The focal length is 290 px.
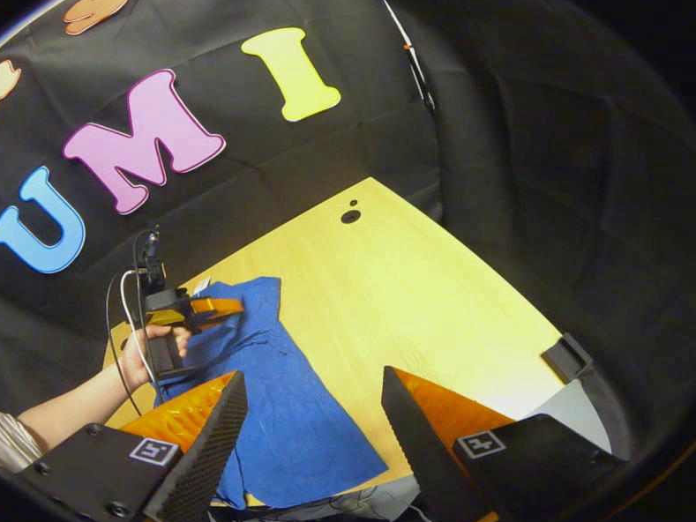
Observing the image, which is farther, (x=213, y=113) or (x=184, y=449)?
(x=213, y=113)

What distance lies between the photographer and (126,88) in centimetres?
37.0

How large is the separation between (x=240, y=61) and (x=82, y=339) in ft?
3.91

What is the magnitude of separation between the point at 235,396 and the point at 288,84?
2.397 feet

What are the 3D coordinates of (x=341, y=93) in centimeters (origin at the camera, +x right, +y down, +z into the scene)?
(0.4, -50.9, 63.4)

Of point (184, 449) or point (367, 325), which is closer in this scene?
point (184, 449)

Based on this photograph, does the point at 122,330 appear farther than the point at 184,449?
Yes

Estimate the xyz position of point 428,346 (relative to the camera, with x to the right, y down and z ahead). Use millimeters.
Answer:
(129, 150, 412)

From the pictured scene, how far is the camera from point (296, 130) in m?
0.66

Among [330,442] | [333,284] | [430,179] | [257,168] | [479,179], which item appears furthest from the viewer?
[430,179]

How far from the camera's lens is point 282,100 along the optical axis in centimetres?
58.8

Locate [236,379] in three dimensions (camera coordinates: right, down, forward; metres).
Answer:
(-0.056, 0.071, 0.128)

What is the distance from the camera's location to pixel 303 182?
2.547 ft

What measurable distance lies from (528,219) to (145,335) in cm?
102.6

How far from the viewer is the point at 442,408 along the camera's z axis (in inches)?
3.96

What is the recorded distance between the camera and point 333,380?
1.384 ft

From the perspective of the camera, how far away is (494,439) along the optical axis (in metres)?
0.07

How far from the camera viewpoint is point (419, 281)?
51.2 cm

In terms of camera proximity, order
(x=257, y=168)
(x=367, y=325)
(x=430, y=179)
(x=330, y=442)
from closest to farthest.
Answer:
(x=330, y=442) < (x=367, y=325) < (x=257, y=168) < (x=430, y=179)

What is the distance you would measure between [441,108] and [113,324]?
1426 mm

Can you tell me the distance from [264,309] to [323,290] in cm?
14.2

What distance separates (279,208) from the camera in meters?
0.80

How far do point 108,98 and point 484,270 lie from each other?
902mm
